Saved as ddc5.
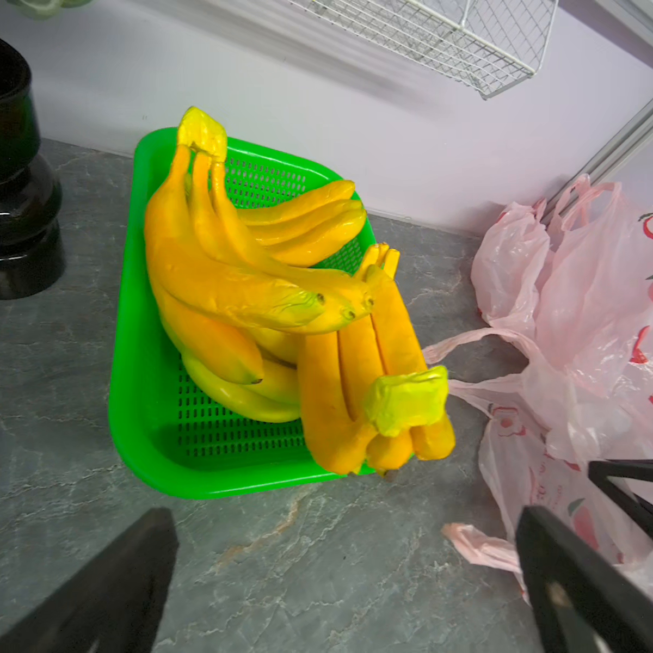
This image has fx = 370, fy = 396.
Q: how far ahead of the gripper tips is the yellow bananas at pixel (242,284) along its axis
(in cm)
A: 13.8 cm
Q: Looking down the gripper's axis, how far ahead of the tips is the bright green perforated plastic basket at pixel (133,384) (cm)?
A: 14.8 cm
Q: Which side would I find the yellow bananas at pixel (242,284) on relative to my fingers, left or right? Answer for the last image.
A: Left
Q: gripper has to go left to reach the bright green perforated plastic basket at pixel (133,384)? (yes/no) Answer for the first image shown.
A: Yes
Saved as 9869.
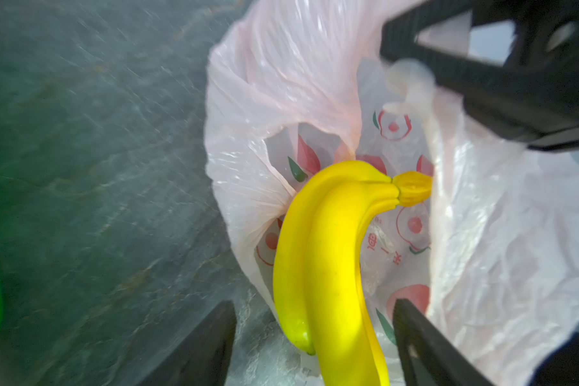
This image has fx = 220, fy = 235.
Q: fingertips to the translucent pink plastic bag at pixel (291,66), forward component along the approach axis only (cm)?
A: 6.9 cm
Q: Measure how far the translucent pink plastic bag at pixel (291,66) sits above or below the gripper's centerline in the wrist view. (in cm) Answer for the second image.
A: 9.1 cm up
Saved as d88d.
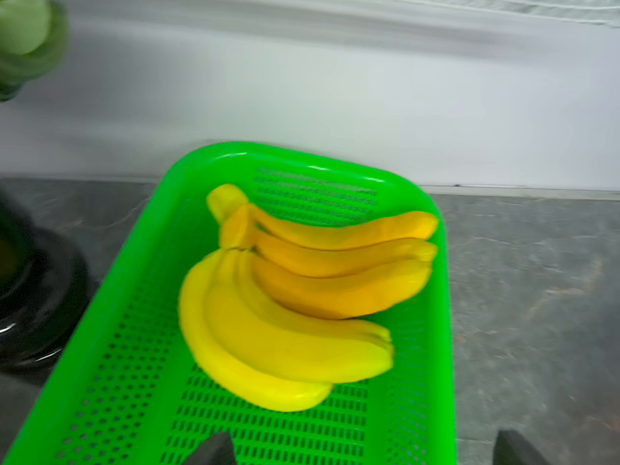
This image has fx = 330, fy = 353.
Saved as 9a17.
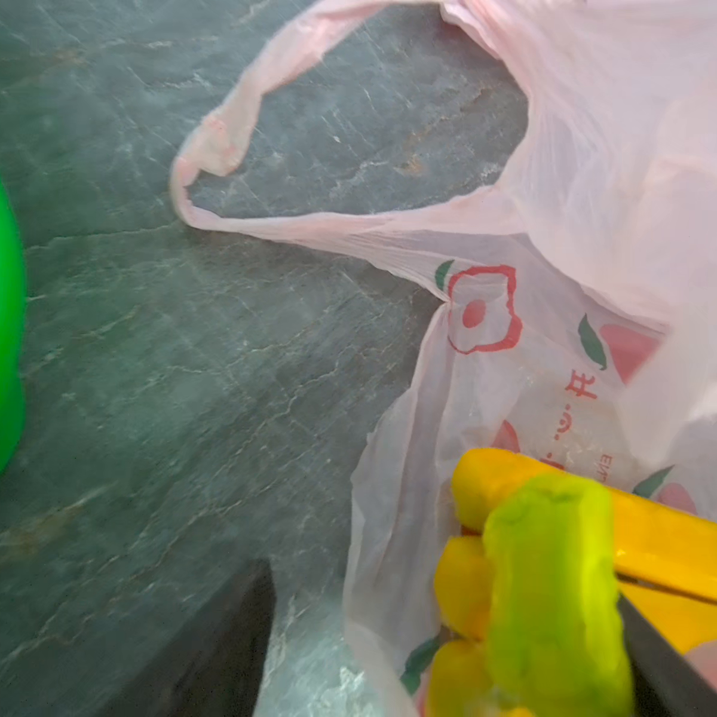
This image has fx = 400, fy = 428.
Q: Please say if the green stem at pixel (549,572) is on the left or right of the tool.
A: Right
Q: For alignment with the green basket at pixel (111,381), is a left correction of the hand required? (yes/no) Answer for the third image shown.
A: Yes
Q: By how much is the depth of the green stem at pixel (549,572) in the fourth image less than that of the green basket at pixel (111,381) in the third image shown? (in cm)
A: 17.3 cm
